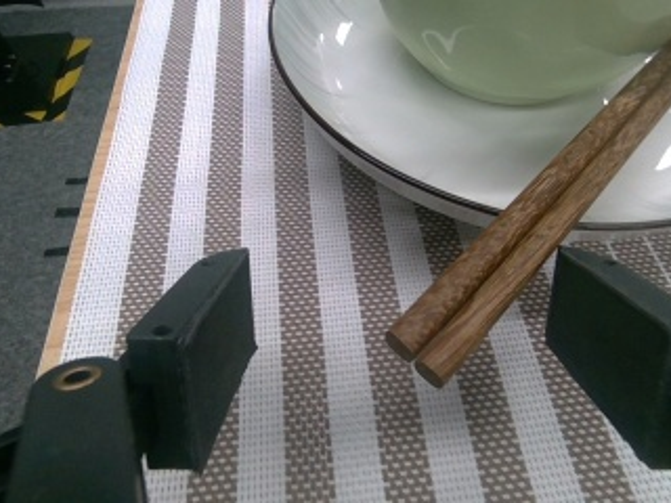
Query: how far away is the spot at 84,86 from the spot at 569,265
Give it in cm. No need to be exact.
Result: 131cm
Query: Camera distance of the chopsticks at pixel 539,200? Give it in cm. No need to be exact.
Result: 9cm
Query: Say the depth of the spot at 17,107. Give it in cm. No need to be exact.
Result: 109cm
Query: Please identify which of the spot at 487,84 and the spot at 84,86 is nearest the camera.
Result: the spot at 487,84
Query: Would you say the spot at 141,290 lies more than 30cm from where the camera is?
Result: no
Query: In this picture, how far from the camera is the spot at 63,105? Give it in cm. No need to be exact.
Result: 110cm
Query: Estimate the real-world distance between the chopsticks at pixel 539,200 and the spot at 487,84. Give it in cm. No need to be exact.
Result: 7cm
